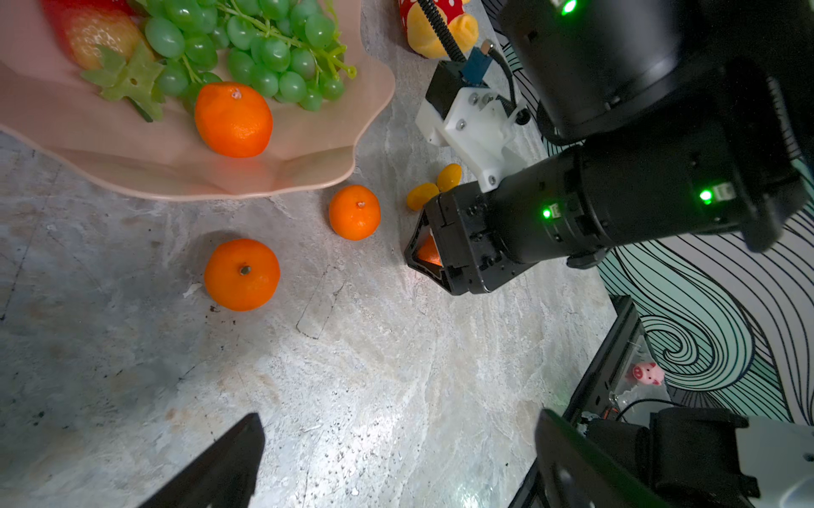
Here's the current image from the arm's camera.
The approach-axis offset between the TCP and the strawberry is 125 mm.
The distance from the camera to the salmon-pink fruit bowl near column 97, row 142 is 137 mm.
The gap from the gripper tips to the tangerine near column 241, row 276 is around 126 mm.
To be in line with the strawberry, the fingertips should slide 160 mm left.
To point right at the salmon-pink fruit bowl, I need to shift 144 mm left and 74 mm up.
